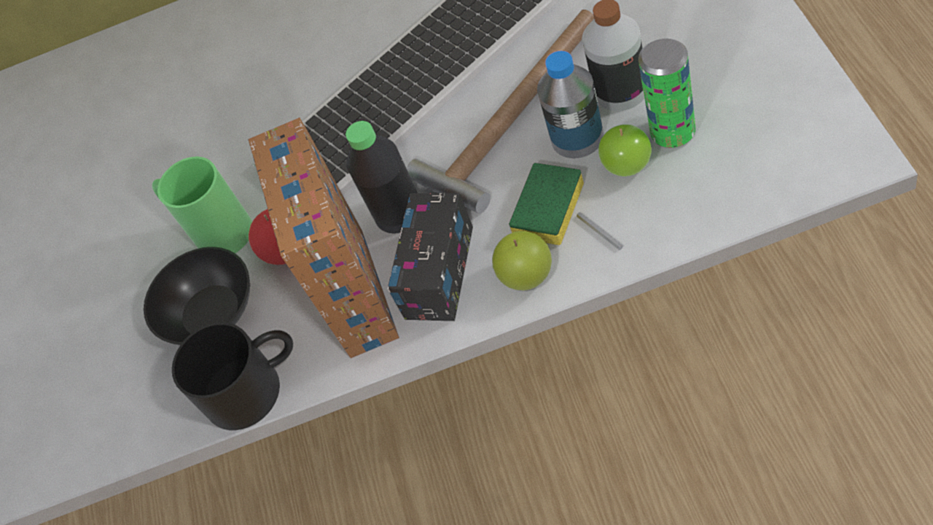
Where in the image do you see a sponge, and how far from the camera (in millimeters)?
[547, 202], 1270 millimeters

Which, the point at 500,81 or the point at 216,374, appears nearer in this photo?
the point at 216,374

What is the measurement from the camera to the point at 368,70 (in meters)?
1.468

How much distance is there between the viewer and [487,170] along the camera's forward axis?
135.1 centimetres

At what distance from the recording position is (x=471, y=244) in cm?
129.6

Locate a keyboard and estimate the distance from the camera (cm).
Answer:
[419,74], 144.2 cm

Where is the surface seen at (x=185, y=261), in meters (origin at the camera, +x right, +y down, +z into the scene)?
(-0.336, -0.001, 1.339)

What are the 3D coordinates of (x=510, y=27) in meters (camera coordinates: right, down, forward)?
(0.057, -0.305, 1.450)

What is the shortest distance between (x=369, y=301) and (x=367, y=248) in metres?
0.143

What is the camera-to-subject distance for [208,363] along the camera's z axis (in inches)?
49.63

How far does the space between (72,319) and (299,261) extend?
0.435 meters

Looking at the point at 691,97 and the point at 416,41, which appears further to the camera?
the point at 416,41

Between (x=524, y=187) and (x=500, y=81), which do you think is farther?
(x=500, y=81)

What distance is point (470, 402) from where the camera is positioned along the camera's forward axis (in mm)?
2058

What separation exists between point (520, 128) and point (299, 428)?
0.960 meters

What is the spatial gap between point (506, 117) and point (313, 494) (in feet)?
3.133

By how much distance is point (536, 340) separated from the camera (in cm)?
209.5

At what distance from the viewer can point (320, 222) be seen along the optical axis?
1.088 m

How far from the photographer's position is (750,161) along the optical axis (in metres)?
1.268
